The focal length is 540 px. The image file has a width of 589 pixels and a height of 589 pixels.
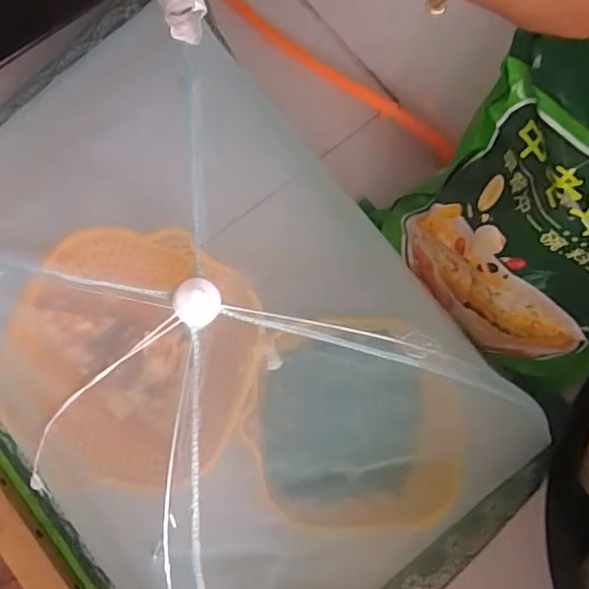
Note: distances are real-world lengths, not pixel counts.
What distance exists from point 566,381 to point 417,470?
192 mm

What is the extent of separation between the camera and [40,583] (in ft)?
1.449

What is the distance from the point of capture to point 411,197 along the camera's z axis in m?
0.521

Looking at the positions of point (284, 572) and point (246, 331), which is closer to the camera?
point (284, 572)

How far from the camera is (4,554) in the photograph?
436 mm

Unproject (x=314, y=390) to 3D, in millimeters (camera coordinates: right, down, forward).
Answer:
(13, 87, 492)

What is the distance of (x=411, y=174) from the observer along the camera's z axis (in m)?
0.583

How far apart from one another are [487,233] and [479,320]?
0.099 metres

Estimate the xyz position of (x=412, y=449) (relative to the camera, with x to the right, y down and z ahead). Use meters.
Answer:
(0.095, 0.132, 0.477)

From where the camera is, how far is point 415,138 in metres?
0.595

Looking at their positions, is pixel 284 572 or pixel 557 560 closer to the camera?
pixel 284 572

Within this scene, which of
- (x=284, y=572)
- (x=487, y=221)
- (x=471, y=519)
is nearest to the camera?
(x=284, y=572)

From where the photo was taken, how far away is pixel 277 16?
62.9 centimetres

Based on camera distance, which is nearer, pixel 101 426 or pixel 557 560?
pixel 101 426

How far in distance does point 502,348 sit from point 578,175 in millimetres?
190

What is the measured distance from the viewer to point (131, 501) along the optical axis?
16.31 inches

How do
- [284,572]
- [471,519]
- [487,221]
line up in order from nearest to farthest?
[284,572]
[487,221]
[471,519]

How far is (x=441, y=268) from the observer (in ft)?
1.690

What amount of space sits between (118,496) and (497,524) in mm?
348

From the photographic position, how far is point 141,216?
548 millimetres

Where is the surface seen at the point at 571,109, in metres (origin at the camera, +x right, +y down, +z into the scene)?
(0.172, -0.118, 0.382)

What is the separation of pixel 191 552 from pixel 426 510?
22.1 cm

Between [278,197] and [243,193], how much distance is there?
3.7 centimetres
